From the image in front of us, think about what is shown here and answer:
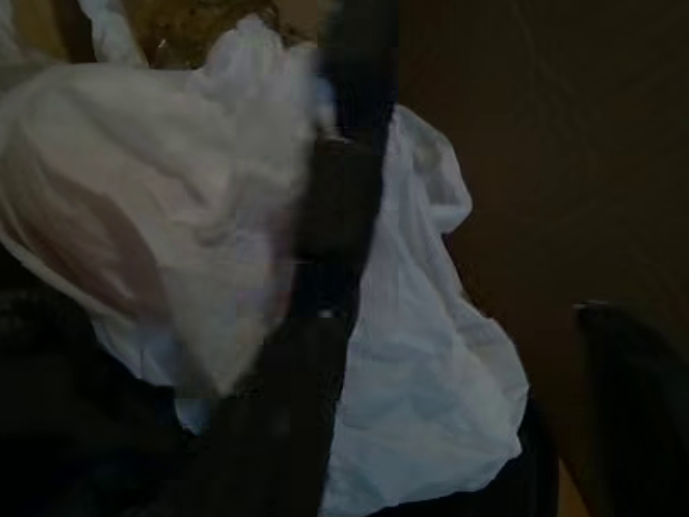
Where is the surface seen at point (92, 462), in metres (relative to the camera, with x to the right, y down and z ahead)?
(-0.049, 0.040, 0.141)

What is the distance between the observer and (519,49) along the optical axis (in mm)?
253

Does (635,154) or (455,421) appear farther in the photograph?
(635,154)

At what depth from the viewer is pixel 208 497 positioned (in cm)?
7.0

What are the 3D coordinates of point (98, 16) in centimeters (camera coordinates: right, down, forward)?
(-7.9, -7.8, 22.3)

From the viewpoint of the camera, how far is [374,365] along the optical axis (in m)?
0.149

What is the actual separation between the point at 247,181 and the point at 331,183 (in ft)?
0.067

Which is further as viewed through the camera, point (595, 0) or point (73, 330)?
point (595, 0)

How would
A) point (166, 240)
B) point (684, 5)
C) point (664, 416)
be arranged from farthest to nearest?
point (684, 5), point (166, 240), point (664, 416)

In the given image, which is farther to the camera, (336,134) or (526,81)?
(526,81)

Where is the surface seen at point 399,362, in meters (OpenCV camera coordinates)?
(0.012, 0.023, 0.152)

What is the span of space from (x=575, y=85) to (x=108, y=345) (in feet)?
0.595

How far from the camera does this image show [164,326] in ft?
0.454

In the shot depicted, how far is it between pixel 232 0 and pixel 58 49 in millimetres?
60

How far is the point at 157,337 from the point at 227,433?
6.8cm

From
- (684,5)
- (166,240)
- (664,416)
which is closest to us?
(664,416)

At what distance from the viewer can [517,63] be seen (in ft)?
0.835

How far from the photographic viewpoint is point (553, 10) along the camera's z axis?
9.45 inches

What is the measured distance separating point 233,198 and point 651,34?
0.514 feet

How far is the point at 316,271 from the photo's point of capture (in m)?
0.138

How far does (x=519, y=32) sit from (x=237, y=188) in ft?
0.501

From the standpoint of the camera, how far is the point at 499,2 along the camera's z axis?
254 millimetres

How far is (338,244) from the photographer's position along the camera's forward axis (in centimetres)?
13.8
